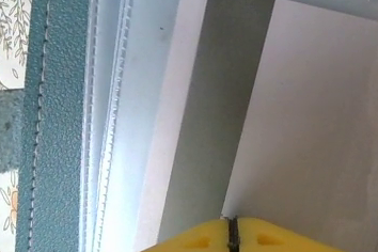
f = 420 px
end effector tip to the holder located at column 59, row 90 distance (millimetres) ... 50
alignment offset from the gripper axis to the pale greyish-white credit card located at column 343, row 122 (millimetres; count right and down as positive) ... [+21, -30]
